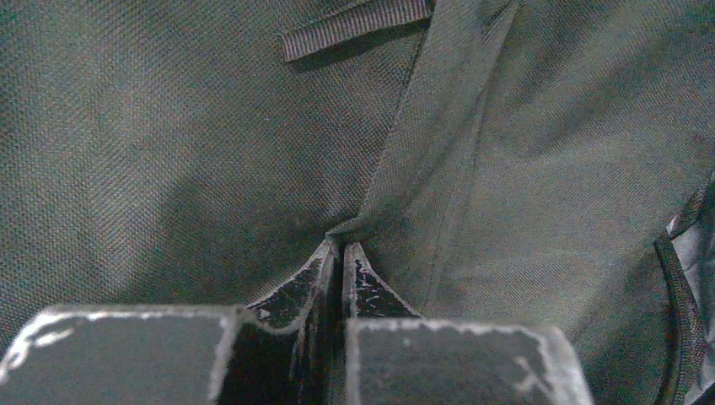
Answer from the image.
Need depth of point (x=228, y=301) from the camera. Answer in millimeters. Roughly 150 mm
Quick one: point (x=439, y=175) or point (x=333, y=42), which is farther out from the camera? Point (x=439, y=175)
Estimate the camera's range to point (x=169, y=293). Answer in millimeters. Roughly 141 mm
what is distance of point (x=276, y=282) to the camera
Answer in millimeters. Roughly 155 mm
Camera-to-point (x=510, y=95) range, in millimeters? Roughly 158 mm
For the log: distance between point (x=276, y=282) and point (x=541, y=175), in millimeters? Roughly 127 mm
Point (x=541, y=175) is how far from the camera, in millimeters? Roughly 163 mm
